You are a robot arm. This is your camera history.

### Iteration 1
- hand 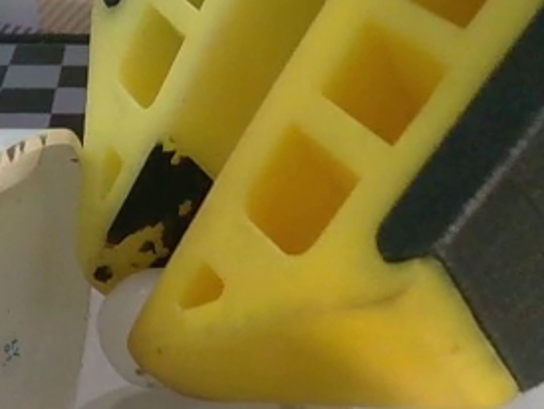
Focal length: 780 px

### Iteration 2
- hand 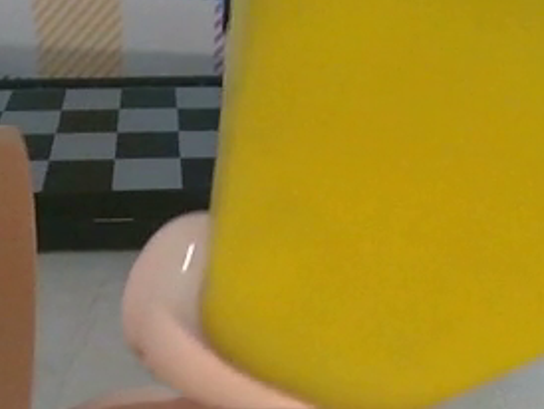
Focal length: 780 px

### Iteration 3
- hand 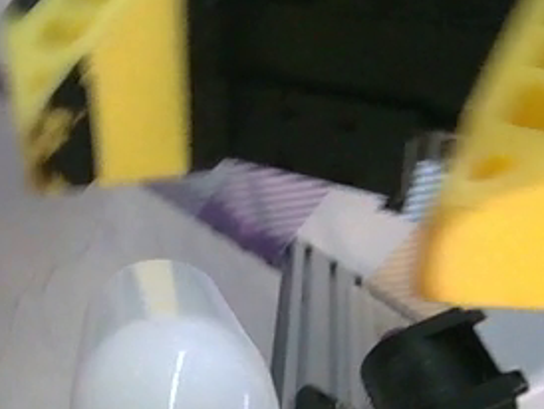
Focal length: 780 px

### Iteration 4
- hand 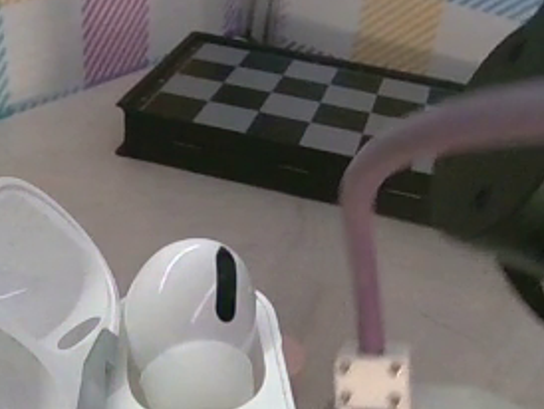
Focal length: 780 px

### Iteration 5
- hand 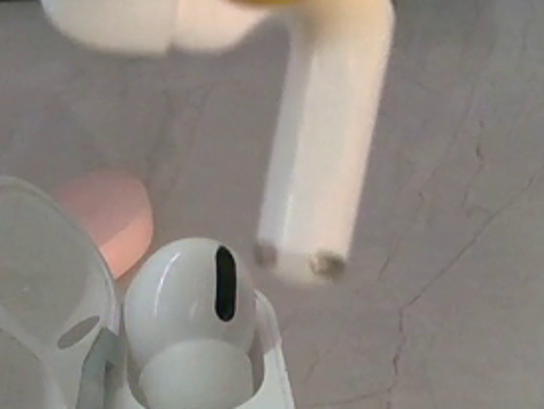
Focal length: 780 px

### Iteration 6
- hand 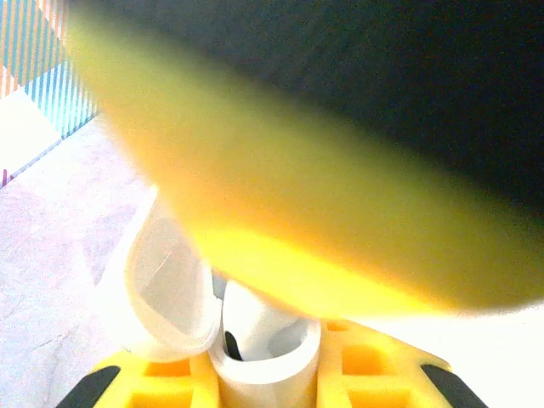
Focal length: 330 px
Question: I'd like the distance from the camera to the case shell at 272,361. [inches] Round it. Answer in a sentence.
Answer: Its depth is about 2 inches.

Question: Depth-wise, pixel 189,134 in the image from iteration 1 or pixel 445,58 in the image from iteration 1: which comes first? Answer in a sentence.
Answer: Pixel 445,58 in the image from iteration 1 is nearer the lens.

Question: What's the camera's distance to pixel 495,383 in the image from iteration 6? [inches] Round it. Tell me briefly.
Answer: Approximately 7 inches.

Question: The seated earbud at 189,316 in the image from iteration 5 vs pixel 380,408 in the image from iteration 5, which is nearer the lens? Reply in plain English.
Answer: Should be the seated earbud at 189,316 in the image from iteration 5.

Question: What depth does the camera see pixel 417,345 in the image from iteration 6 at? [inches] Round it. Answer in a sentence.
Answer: The depth is 8 inches.

